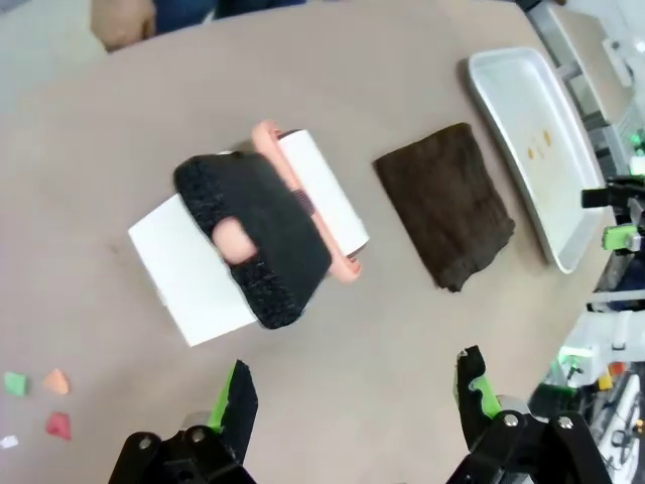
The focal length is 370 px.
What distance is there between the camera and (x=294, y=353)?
30.3 cm

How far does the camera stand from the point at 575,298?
529 mm

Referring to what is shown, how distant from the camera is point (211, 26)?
0.305 metres

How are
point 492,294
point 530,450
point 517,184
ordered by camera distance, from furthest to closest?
point 517,184
point 492,294
point 530,450

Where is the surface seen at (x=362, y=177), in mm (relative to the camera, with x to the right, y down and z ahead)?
(39, -69, 356)

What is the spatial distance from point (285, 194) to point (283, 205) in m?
0.016

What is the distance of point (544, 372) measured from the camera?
46.6 centimetres

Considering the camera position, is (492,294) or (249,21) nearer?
(249,21)

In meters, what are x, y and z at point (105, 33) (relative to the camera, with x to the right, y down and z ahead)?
(-0.255, -0.251, 0.323)

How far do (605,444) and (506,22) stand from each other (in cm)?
109.0

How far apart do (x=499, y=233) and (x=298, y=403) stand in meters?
0.316

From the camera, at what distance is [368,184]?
0.358 meters

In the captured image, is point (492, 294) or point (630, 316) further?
point (630, 316)

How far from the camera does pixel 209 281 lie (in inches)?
9.51

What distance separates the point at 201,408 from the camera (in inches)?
10.30

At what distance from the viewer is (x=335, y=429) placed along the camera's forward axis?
0.309 metres

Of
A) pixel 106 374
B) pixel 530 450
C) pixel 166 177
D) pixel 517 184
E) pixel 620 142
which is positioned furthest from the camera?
pixel 620 142

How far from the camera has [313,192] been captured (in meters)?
0.265

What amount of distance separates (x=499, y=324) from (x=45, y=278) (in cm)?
48.6

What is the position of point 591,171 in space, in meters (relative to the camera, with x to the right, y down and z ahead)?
(0.559, -0.157, 0.606)

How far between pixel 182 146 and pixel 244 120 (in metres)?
0.061

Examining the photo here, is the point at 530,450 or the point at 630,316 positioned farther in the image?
the point at 630,316

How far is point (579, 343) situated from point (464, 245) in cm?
54.9
